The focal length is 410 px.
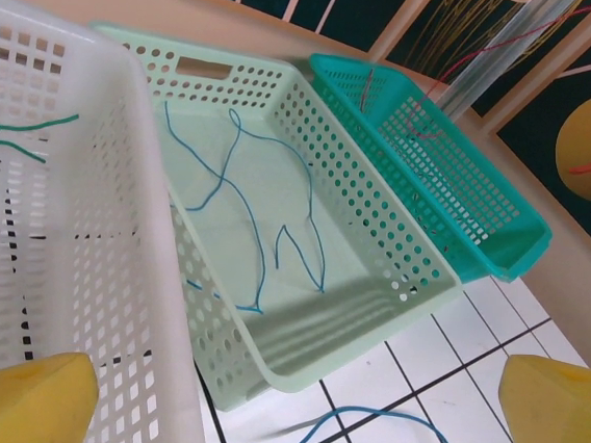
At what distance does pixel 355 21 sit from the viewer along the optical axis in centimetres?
56.5

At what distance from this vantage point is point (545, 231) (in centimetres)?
56.4

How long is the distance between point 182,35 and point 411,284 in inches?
14.84

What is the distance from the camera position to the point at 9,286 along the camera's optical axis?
0.26 meters

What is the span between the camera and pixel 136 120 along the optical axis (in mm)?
264

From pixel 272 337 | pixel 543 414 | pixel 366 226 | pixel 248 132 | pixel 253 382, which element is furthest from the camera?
pixel 248 132

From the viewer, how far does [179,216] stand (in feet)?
0.87

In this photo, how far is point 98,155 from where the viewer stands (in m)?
0.29

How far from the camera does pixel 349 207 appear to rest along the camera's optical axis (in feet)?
1.55

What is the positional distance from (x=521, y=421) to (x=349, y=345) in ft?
0.61

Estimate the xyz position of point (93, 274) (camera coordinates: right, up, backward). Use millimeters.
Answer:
(-123, -32, -248)

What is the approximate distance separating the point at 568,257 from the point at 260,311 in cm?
58.8

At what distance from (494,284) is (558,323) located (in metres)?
0.18

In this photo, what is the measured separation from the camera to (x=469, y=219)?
640 millimetres

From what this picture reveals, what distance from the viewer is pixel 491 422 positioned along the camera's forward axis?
420 millimetres

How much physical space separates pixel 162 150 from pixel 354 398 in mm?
294

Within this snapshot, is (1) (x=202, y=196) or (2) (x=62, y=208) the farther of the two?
(1) (x=202, y=196)

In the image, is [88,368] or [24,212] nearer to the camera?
[88,368]

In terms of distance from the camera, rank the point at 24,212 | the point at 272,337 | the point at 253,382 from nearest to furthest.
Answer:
the point at 253,382 < the point at 24,212 < the point at 272,337

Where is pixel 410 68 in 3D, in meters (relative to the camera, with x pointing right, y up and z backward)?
(0.195, 0.260, -0.698)

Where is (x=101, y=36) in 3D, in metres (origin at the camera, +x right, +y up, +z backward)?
(-0.141, 0.134, -0.295)

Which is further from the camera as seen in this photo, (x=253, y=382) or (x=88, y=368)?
(x=253, y=382)

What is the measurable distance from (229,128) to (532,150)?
54.6 centimetres
